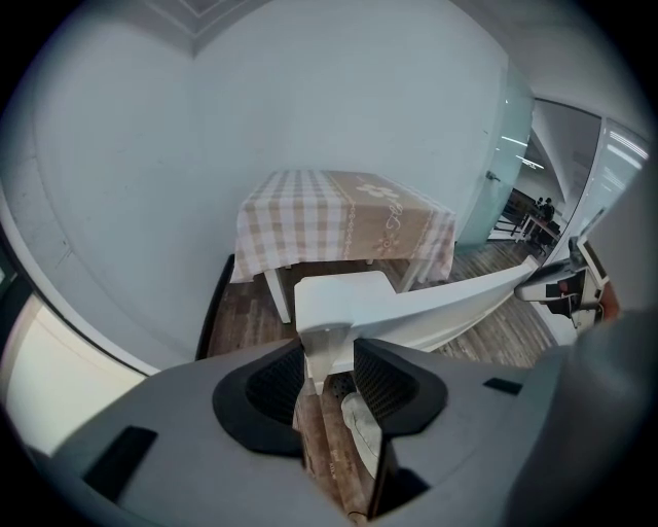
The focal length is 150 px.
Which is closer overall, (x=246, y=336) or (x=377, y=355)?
(x=377, y=355)

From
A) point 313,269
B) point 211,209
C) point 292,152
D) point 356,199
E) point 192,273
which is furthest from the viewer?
point 313,269

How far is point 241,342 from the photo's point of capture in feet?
2.664

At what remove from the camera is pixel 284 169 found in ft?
2.901

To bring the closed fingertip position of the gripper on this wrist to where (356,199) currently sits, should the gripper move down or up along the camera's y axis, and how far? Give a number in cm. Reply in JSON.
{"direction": "up", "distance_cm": 26.6}

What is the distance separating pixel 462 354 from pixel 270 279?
129.8cm

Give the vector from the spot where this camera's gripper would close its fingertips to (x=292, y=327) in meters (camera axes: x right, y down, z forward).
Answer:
(-0.249, 0.356, 0.818)

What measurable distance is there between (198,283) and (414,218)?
3.803ft

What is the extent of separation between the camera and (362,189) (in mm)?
590

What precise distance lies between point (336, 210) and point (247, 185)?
2.632 ft

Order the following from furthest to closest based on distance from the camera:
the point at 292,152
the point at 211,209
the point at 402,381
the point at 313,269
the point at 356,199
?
the point at 313,269 → the point at 211,209 → the point at 292,152 → the point at 356,199 → the point at 402,381

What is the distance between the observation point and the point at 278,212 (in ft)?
1.418

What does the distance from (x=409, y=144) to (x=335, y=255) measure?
106.4 cm

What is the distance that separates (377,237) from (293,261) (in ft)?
1.059

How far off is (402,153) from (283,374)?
134.5cm

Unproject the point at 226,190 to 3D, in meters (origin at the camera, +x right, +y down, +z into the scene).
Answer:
(-0.700, -0.490, 0.878)

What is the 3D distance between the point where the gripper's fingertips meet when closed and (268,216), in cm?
42.5

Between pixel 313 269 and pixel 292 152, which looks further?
pixel 313 269

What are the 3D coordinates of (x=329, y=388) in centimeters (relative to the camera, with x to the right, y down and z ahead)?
(-0.5, 63.5, 66.1)

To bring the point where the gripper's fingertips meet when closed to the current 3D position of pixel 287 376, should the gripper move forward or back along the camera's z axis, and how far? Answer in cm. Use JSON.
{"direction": "back", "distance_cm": 3.5}

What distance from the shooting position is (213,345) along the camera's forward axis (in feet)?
2.490

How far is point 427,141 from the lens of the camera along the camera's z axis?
0.893m

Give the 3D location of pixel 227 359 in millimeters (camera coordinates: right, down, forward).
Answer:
(-50, 47, 61)

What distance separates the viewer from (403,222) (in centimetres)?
52.0

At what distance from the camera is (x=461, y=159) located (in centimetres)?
100.8

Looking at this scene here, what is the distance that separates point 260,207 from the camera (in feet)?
1.357
